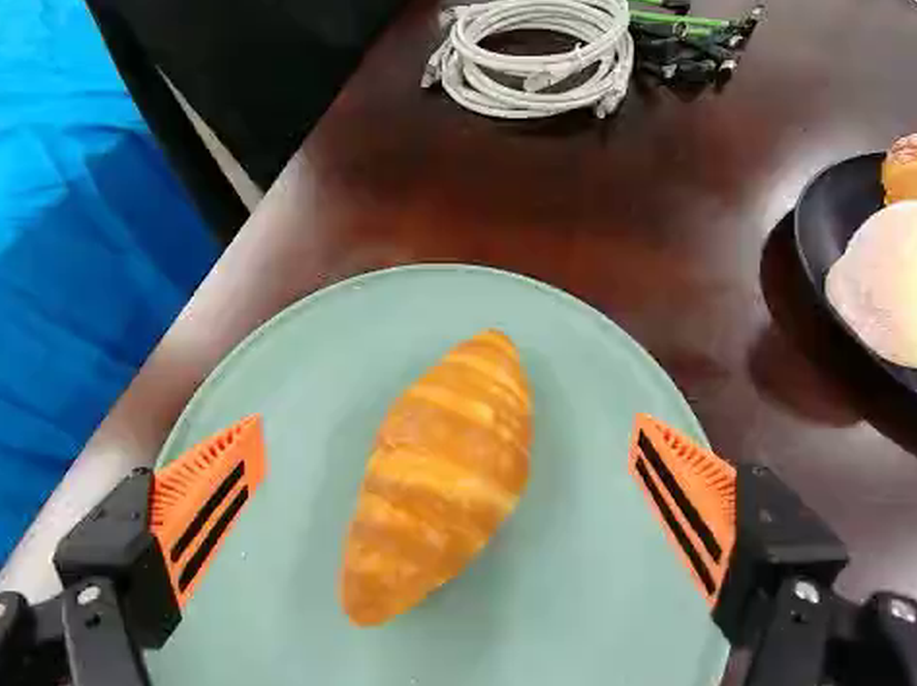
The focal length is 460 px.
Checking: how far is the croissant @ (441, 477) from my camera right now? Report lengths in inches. Estimated at 7.2 inches.
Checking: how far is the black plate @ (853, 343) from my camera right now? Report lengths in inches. Estimated at 10.4 inches.
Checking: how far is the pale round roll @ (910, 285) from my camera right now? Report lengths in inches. Estimated at 8.9 inches.
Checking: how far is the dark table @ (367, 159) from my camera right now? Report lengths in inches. Estimated at 14.8 inches.
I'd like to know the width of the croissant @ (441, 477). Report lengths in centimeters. 6.3 centimeters or so.
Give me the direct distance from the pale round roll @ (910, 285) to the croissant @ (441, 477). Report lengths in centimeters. Just about 25.1 centimeters.
